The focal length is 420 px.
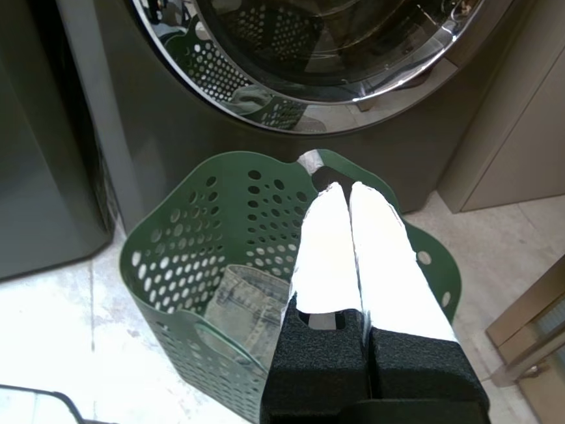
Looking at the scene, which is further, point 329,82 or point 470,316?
point 470,316

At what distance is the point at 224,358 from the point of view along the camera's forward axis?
17.60 inches

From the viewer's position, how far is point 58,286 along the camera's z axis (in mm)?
797

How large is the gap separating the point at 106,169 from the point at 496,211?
2.963 feet

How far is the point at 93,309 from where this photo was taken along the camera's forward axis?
30.58 inches

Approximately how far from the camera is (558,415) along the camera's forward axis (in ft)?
2.244

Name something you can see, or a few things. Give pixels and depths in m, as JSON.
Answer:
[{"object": "basket", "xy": [207, 240], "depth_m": 0.696}, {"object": "denim", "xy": [245, 305], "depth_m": 0.754}]

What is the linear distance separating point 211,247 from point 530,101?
25.54 inches

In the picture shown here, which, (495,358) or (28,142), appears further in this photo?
(495,358)

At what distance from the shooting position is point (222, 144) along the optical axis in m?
0.671

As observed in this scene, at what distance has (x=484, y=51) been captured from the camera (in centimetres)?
66.4

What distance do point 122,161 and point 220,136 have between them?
0.157 meters

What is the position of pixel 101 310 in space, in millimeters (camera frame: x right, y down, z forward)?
(-321, 176, 777)

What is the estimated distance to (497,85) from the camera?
78.5 cm

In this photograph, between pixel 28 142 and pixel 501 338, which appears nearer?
pixel 28 142

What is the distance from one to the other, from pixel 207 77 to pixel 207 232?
24.1cm

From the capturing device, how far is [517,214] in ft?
3.435

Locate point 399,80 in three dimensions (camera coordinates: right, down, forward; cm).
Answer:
(18.0, -20.2, 63.9)
